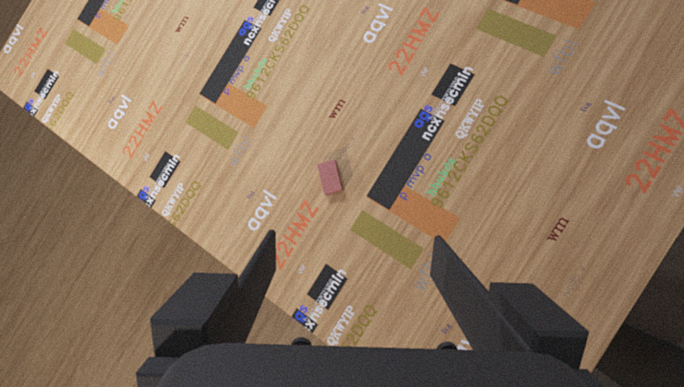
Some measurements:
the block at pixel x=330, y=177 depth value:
429 mm
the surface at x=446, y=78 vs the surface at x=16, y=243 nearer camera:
The surface at x=446, y=78
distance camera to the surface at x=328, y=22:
474 mm
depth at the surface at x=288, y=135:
465 mm
